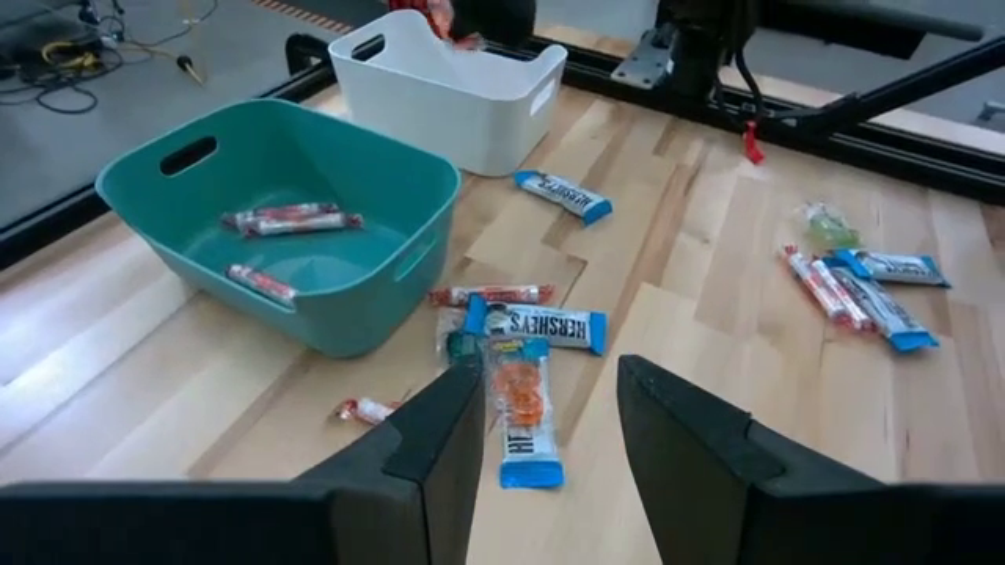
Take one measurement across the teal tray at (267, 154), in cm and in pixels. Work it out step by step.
True span ≈ 21.1 cm
Opposite edges: (157, 138), (434, 282)
Apparent span = √((434 - 157)² + (282 - 138)²) = 312 px
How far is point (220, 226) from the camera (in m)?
0.388
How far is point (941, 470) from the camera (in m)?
0.295
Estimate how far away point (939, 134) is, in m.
0.565
